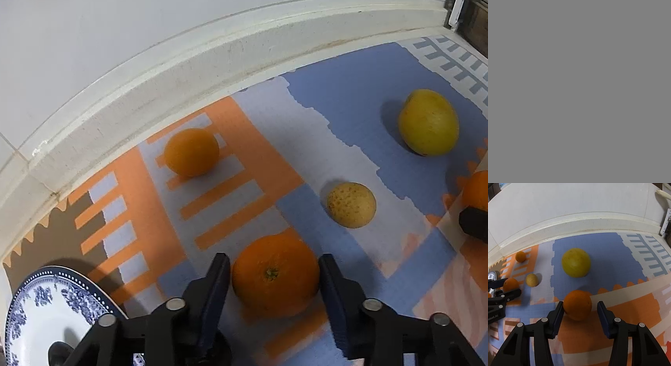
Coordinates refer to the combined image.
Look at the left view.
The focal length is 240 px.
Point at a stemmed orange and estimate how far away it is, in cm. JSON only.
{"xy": [276, 280], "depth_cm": 9.4}
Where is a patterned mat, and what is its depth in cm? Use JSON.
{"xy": [315, 152], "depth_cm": 16.2}
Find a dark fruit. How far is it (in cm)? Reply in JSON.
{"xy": [214, 358], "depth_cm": 9.1}
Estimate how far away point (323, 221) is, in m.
0.139
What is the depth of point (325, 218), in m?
0.139
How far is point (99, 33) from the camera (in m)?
0.108
